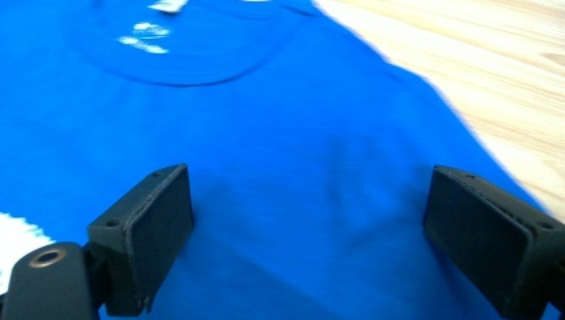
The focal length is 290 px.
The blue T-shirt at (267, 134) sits 10 centimeters from the camera.
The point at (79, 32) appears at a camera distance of 14 centimeters.
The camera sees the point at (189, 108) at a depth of 11 centimeters.
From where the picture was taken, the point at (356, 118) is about 10 centimeters away.
